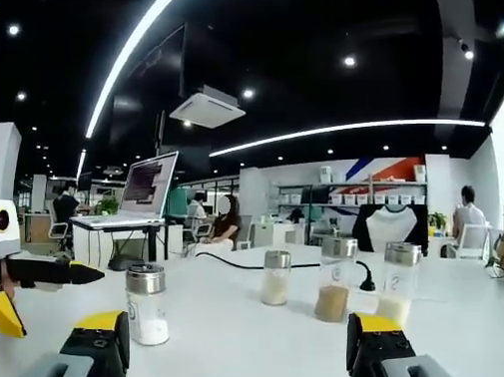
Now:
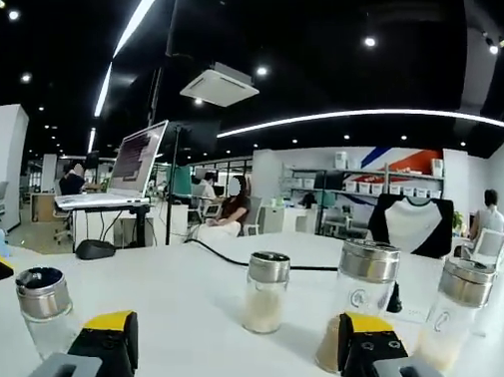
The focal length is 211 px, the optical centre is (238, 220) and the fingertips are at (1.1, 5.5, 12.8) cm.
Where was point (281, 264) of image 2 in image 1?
[286, 257]
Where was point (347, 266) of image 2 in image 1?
[327, 251]
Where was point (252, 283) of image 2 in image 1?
[266, 271]
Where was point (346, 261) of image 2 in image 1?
[326, 248]
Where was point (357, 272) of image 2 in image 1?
[333, 254]
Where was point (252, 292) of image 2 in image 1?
[266, 277]
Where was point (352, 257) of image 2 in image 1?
[329, 244]
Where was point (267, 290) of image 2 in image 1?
[278, 276]
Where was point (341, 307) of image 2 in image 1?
[328, 282]
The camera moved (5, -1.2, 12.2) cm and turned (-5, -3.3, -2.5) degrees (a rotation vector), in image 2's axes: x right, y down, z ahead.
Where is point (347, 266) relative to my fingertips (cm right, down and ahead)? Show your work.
Match in image 1: (327, 251)
Lens distortion: large, but it mostly cancels out here
Without the rotation = (327, 251) rotated by (5, 3.3, 2.5) degrees = (340, 237)
Parallax in y = 237 - 266 = -29 px
Pixels from centre = 237 - 220 = 17 px
Depth = (focal length * move down - pixels from centre * move ahead) / parallax = (211 * (-1.2) - 17 * 12.2) / (-29) = (-253.2 - 207.4) / (-29) = -460.6 / (-29) = 15.9 cm
Right of the camera ~ 9.3 cm
Down from the camera ~ 3.9 cm
Offset = (right, down, depth) - fingertips = (9.3, 3.9, 15.9) - (1.1, 5.5, 12.8) = (8.2, -1.6, 3.1) cm
Between the fingers? no
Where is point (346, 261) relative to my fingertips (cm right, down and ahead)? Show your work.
Match in image 1: (326, 248)
Lens distortion: large, but it mostly cancels out here
Without the rotation = (326, 248) rotated by (5, 3.3, 2.5) degrees = (339, 234)
Parallax in y = 234 - 261 = -27 px
Pixels from centre = 234 - 220 = 14 px
Depth = (focal length * move down - pixels from centre * move ahead) / parallax = (211 * (-1.2) - 14 * 12.2) / (-27) = (-253.2 - 170.8) / (-27) = -424 / (-27) = 15.7 cm
Right of the camera ~ 9.0 cm
Down from the camera ~ 3.4 cm
Offset = (right, down, depth) - fingertips = (9.0, 3.4, 15.7) - (1.1, 5.5, 12.8) = (7.9, -2.1, 2.9) cm
Between the fingers? no
